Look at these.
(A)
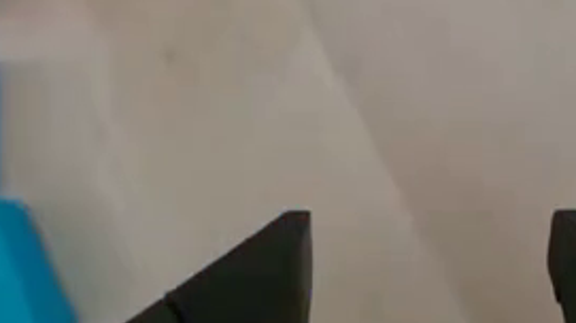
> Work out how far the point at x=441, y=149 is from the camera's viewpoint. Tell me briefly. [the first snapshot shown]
That's 15.6 centimeters.
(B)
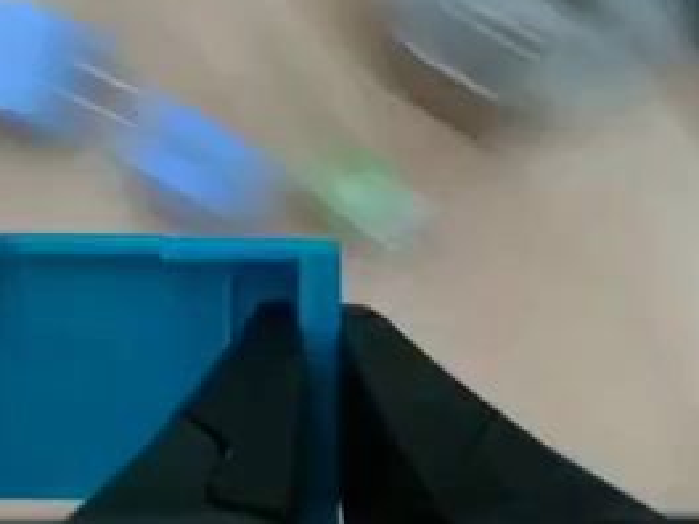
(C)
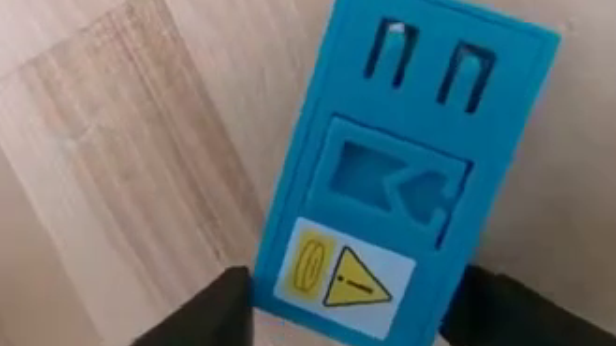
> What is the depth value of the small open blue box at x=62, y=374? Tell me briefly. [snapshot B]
10.2 centimeters or so.
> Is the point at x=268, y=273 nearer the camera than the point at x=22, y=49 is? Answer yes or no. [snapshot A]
Yes
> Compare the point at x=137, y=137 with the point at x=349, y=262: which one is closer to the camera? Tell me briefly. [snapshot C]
The closer one is the point at x=349, y=262.
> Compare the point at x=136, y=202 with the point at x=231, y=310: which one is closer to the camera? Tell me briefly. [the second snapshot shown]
the point at x=231, y=310
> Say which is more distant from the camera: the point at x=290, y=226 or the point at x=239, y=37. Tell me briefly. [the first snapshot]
The point at x=239, y=37 is deeper.
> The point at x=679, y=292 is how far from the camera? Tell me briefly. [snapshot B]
Its depth is about 36.3 centimeters.
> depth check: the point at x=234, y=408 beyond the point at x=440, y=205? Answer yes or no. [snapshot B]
No
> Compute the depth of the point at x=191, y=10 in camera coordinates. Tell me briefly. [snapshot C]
The camera is 10.9 centimeters from the point at x=191, y=10.
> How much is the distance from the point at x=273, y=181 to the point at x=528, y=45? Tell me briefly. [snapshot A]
The distance is about 6.8 centimeters.
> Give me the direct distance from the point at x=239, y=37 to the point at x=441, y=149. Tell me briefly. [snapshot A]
Estimated: 5.6 centimeters.
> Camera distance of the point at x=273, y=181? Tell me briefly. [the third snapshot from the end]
Somewhere near 16.4 centimeters.
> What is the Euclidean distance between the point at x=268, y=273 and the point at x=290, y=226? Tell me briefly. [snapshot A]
Somewhere around 1.7 centimeters.
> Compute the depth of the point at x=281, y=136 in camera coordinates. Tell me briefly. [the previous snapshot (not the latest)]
Roughly 34.6 centimeters.
